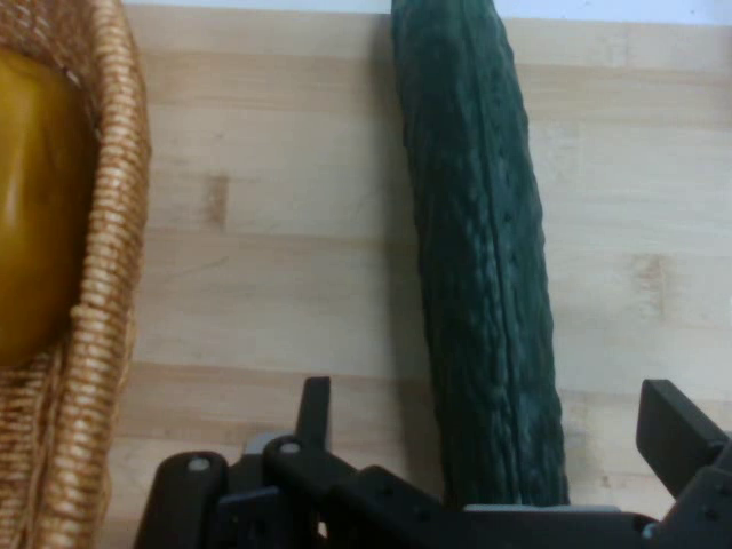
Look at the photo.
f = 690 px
the cucumber near (486, 276) range from camera - 192 mm
the surface at (26, 79) distance from lens - 199 mm
the surface at (474, 132) depth from viewpoint - 203 mm
3D distance between the surface at (550, 114) and the cucumber near (486, 276) - 87 mm
range to the surface at (550, 114) - 248 mm
